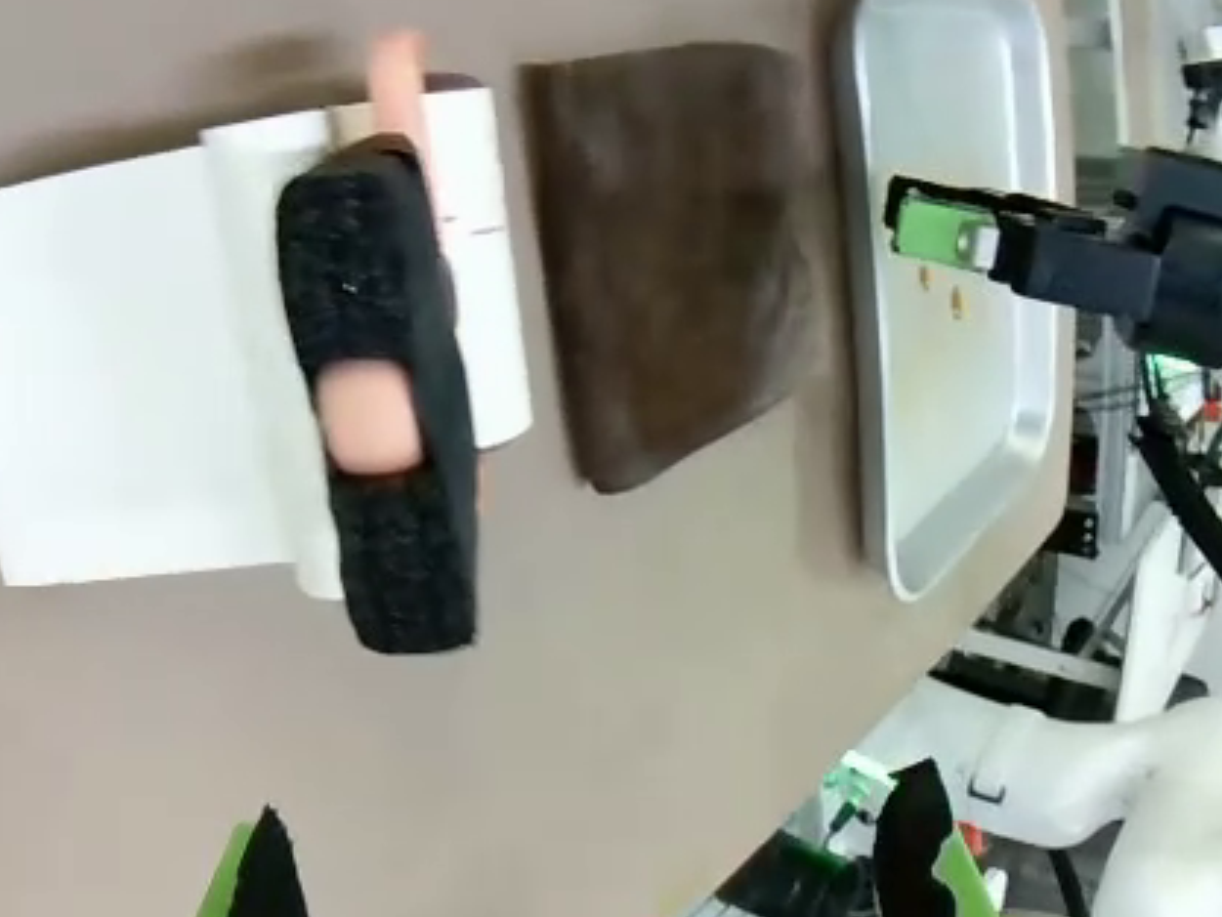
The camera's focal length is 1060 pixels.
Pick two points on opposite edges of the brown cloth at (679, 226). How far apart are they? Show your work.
Actual size ≈ 16.7 cm
Edges: (659, 51), (706, 446)
Size in the image = √((706 - 659)² + (446 - 51)²) = 398 px
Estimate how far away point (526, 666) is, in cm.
41.4
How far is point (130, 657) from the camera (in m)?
0.296
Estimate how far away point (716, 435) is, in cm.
45.6
